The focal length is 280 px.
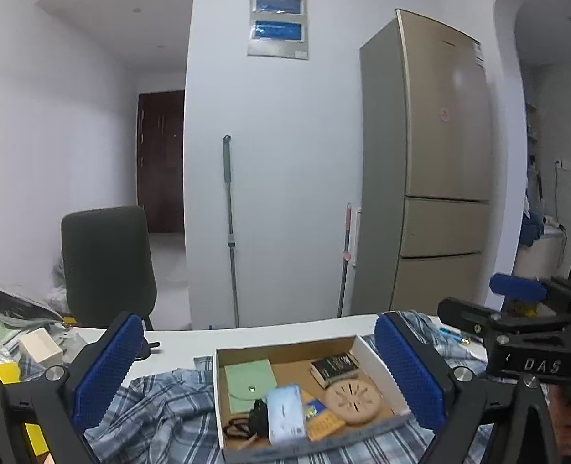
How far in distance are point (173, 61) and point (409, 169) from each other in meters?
3.386

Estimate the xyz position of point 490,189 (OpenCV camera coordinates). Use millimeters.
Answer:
(991, -200, 1075)

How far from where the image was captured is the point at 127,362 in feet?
0.270

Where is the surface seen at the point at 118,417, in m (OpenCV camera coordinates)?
(-0.189, 0.220, 0.230)

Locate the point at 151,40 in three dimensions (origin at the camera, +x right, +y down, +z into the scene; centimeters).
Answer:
(-137.4, -206.3, 222.8)

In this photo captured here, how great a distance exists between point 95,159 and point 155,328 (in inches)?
76.88

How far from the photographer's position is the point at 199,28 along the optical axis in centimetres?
116.1

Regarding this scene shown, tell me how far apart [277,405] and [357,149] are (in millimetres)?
1391

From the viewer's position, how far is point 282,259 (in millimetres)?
1520

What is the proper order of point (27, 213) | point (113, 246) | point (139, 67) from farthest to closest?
1. point (139, 67)
2. point (27, 213)
3. point (113, 246)

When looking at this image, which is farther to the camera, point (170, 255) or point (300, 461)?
point (170, 255)

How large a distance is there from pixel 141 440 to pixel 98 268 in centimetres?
87.7

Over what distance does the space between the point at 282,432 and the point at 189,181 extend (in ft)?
4.244

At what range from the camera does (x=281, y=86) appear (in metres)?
1.317

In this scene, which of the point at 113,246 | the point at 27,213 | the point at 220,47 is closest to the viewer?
the point at 113,246

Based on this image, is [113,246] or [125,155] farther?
[125,155]

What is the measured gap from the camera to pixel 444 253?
1104 mm

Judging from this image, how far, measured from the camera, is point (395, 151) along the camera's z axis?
43.36 inches

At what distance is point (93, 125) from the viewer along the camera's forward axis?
2.263 meters

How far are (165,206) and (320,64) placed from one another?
3.208m

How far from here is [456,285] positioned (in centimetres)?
115.5

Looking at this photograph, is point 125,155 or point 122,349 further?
point 125,155

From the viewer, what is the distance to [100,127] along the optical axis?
2416mm
